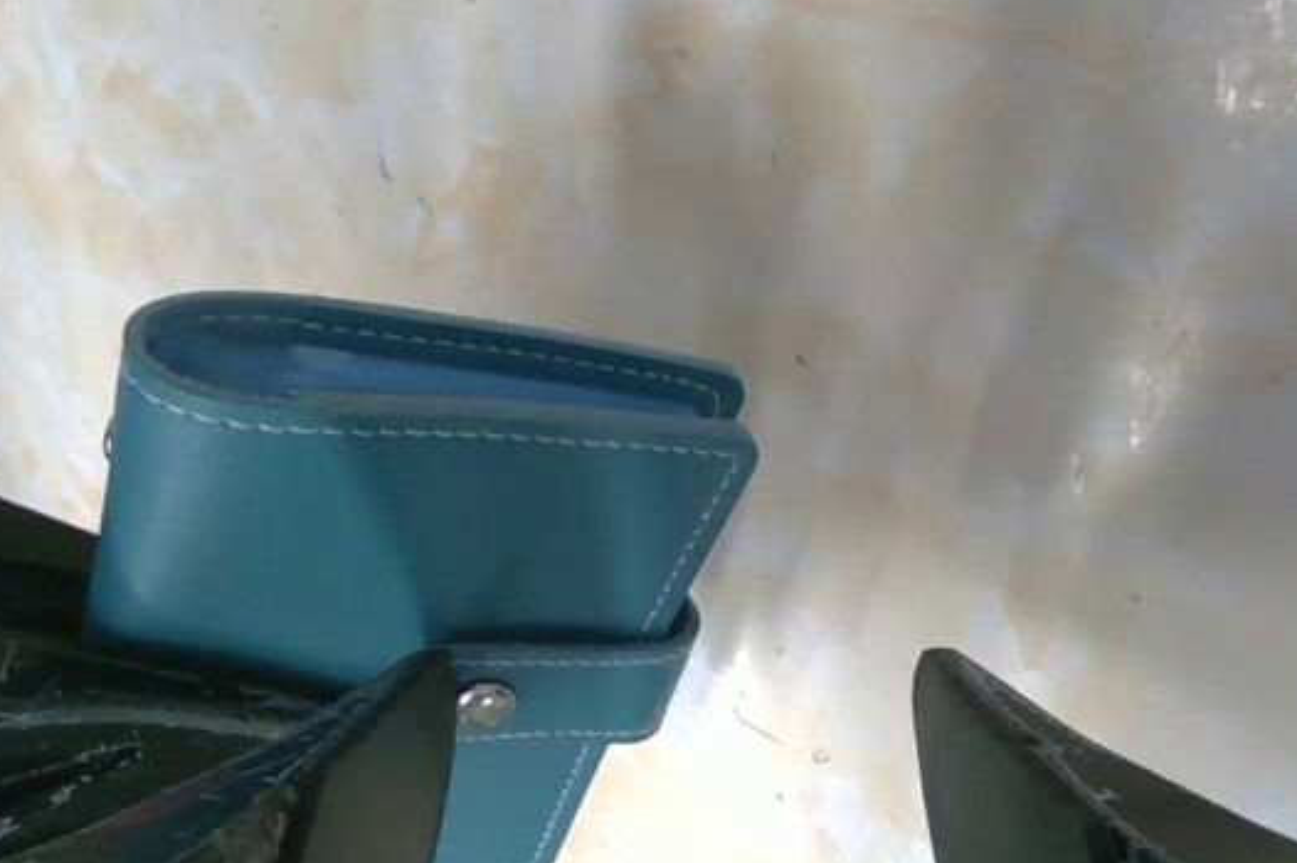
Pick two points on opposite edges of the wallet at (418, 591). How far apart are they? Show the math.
Real size ≈ 7.9 cm
Opposite edges: (99, 536), (694, 640)
Apparent size = √((694 - 99)² + (640 - 536)²) = 604 px
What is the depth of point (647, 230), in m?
0.174
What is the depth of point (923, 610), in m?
0.172
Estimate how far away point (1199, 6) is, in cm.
11.9
